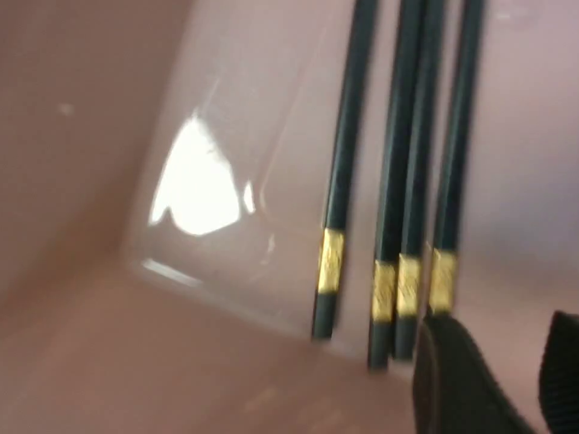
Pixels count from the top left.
Query: Tell me how far into the scene the surface at (184,319) sits, measured from the camera.
Options: 8.6 centimeters | 17.4 centimeters
Result: 17.4 centimeters
Query: How far is the surface at (76,401) from the surface at (478,382)?
Options: 9.8 centimeters | 19.4 centimeters
Result: 9.8 centimeters
Query: Which is further off, the surface at (510,76) or the surface at (76,401)?
Options: the surface at (510,76) | the surface at (76,401)
Result: the surface at (510,76)
Query: From where this photo was taken, how far away is the surface at (177,351)?
Options: 16.2 centimeters | 27.8 centimeters
Result: 16.2 centimeters
Query: Report the depth value at the surface at (478,382).
Options: 13.6 centimeters | 9.2 centimeters
Result: 9.2 centimeters
